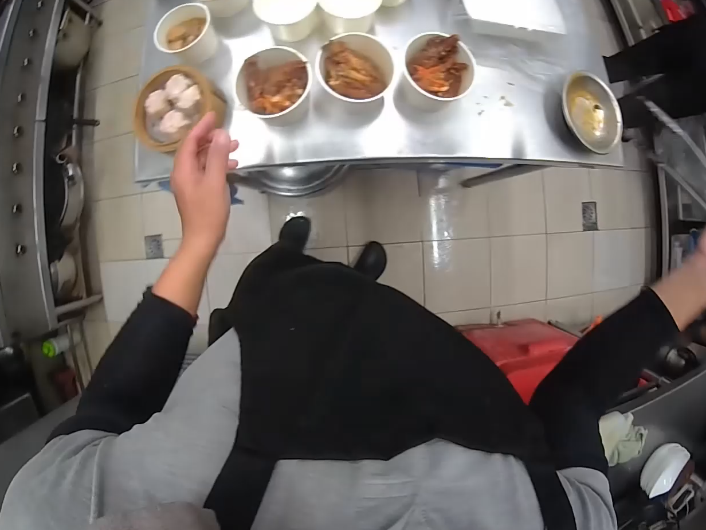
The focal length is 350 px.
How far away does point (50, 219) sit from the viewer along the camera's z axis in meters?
1.044

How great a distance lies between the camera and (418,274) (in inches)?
56.48

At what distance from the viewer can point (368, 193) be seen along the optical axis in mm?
1349

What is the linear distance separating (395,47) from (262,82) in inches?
9.10

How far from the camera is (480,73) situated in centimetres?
51.0

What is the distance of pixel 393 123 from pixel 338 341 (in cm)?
37.8

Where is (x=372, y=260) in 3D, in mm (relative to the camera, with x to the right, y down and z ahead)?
(75, -16, 1397)

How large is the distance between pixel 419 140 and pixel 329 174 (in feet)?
1.977

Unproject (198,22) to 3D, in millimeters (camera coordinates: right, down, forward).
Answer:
(-259, -423, 462)

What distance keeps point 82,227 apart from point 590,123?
201.0 cm

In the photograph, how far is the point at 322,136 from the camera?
20.52 inches

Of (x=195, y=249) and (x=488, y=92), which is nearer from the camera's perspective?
(x=195, y=249)

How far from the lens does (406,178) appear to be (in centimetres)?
137.7

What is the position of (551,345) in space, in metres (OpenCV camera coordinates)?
(0.686, 0.278, 1.055)

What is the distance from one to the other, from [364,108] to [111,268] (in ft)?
5.117

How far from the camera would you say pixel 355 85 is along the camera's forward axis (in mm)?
447

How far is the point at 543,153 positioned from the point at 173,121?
0.615 meters

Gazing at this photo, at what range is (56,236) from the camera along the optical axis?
1100mm

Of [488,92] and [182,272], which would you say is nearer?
[182,272]

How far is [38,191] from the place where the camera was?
922 millimetres
